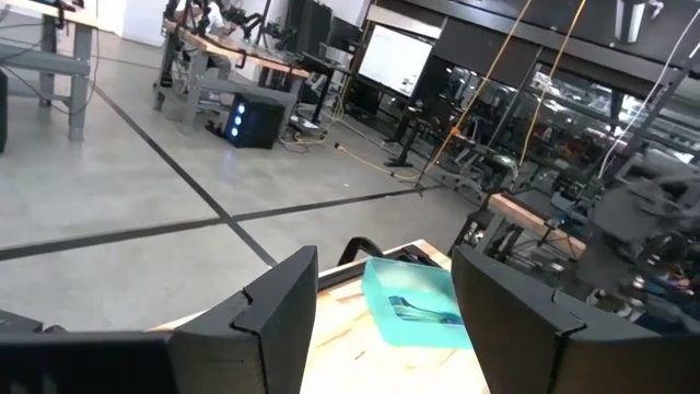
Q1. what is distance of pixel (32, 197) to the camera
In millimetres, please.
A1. 1770 mm from the camera.

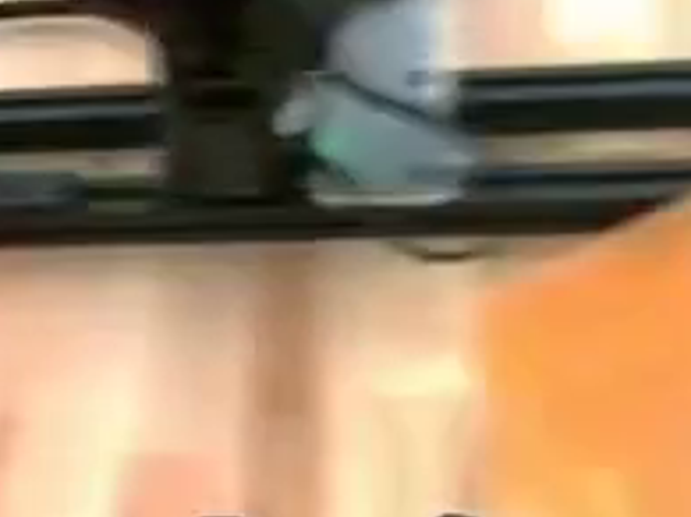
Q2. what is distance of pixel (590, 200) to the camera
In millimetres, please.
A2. 466 mm from the camera.

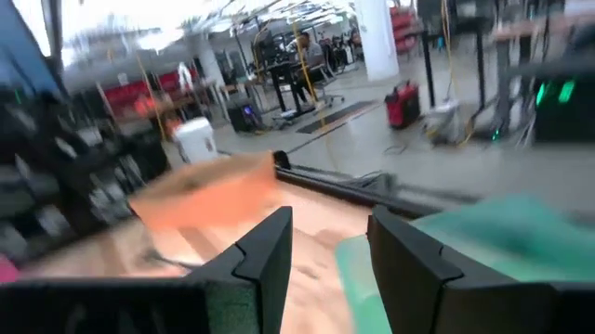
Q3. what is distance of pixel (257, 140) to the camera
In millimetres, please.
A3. 3838 mm from the camera.

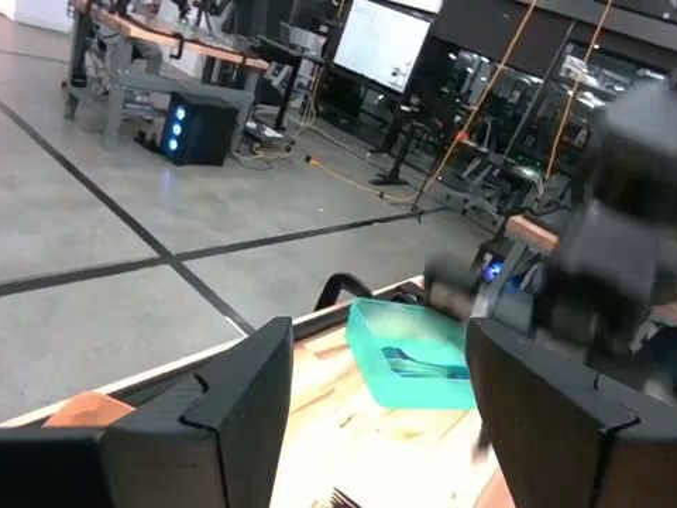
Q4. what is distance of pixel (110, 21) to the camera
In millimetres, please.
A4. 2693 mm from the camera.

